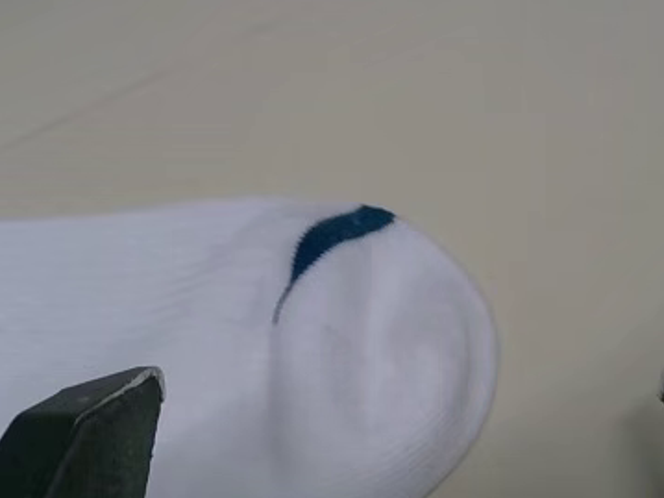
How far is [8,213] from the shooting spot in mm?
196

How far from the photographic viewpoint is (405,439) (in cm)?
12.1

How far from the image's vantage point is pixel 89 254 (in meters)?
0.175

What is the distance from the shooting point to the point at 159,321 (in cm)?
15.4

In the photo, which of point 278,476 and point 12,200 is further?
point 12,200

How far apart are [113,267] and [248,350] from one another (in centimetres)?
4.7

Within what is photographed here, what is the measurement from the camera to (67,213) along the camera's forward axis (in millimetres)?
189

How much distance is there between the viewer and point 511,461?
114 mm

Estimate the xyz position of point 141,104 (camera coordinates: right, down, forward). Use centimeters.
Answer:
(-5.5, -4.1, 21.7)

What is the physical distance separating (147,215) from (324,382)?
7.2 cm

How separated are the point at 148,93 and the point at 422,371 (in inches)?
5.23

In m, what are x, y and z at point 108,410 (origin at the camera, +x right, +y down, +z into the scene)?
(-0.025, 0.018, 0.079)

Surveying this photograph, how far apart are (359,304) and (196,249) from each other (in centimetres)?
4.4

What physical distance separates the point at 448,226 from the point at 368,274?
0.78 inches

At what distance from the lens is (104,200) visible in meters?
0.189

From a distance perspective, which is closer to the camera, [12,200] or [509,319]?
[509,319]

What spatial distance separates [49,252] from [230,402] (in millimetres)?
74

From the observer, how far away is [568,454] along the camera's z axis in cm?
11.2

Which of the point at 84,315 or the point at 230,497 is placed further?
the point at 84,315

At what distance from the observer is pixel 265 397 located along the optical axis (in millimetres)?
133

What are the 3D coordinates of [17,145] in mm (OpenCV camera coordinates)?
(-92, -30, 218)
